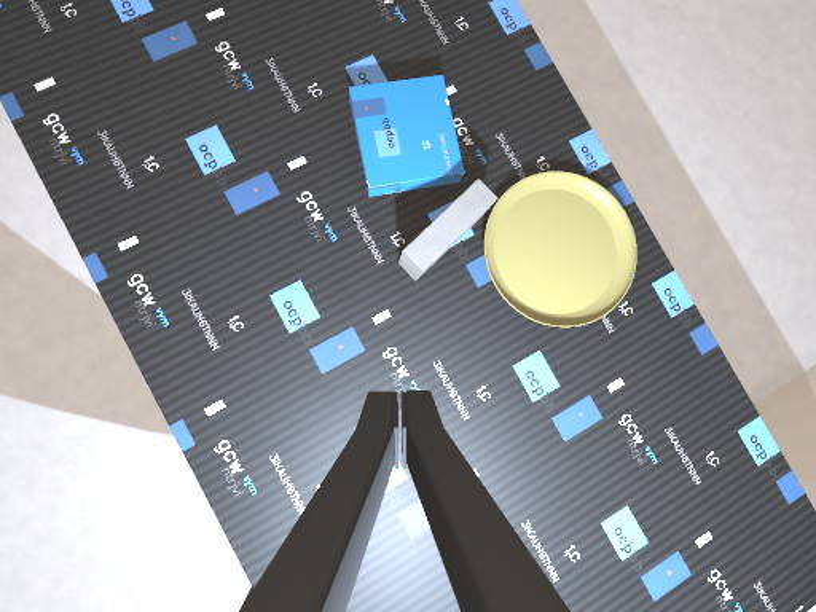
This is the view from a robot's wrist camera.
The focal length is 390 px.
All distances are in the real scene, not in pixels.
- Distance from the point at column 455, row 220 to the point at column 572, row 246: 19 centimetres
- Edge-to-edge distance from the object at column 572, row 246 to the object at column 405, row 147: 6 centimetres
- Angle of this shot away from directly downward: 7 deg
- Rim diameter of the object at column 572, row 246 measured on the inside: 21 centimetres
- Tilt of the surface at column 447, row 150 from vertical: 90 deg
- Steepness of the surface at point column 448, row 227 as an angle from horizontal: 0 deg
